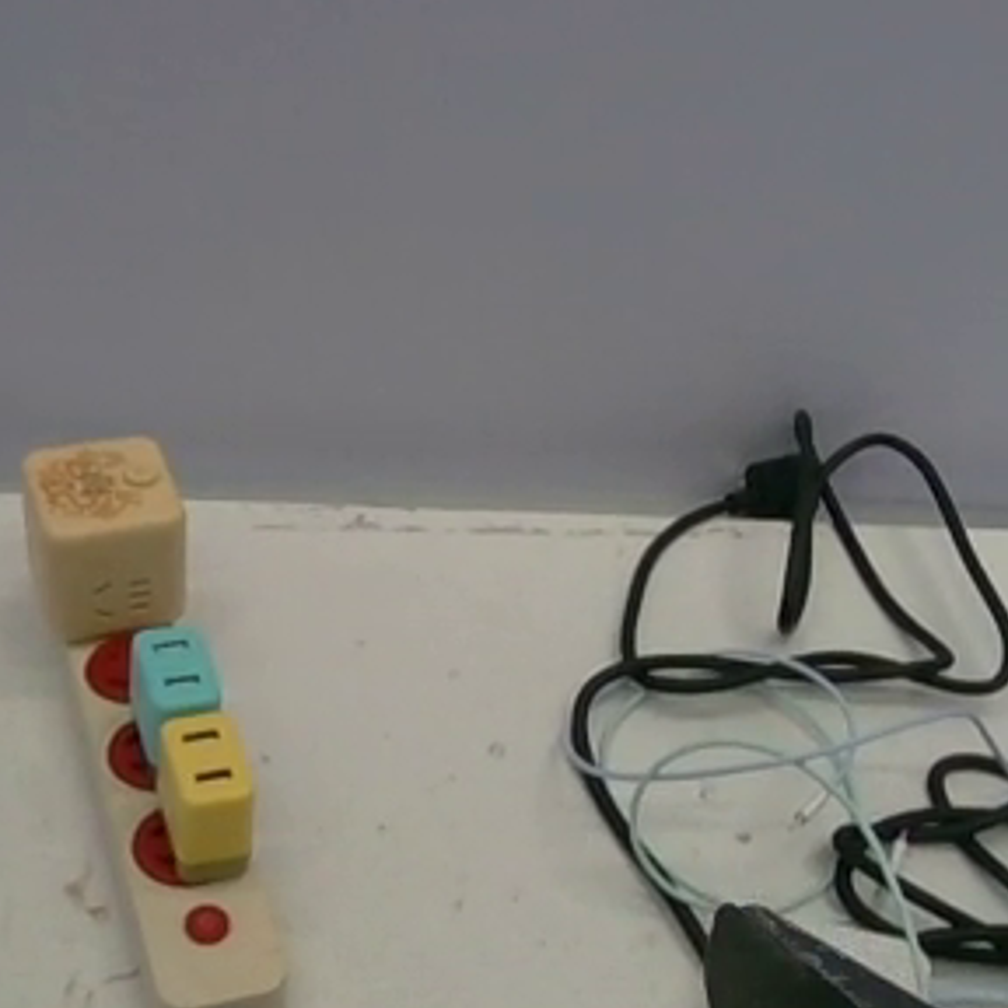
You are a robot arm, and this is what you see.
Query: How wide is the tan wooden cube plug @ [103, 505] from the gripper's point of view?
Result: Approx. 5.8 centimeters.
